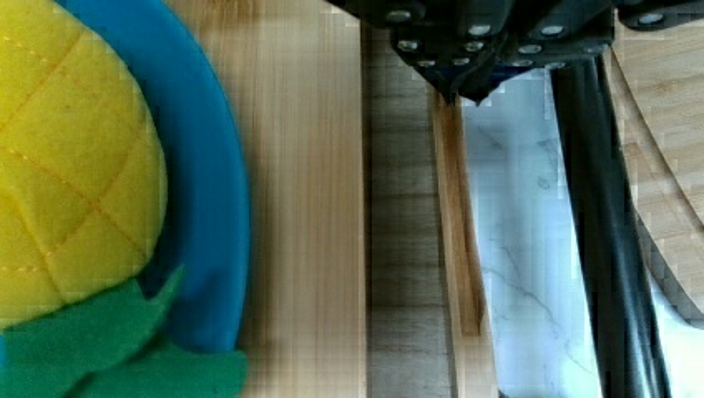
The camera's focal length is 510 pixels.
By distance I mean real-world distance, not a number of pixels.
As the crow flies, point (306, 324) to point (641, 121) is 20.5cm.
Of point (661, 211) and point (176, 100), nearest the camera position is point (176, 100).
Ranking point (2, 78) and point (641, 121) by depth, the farther comes out as point (641, 121).
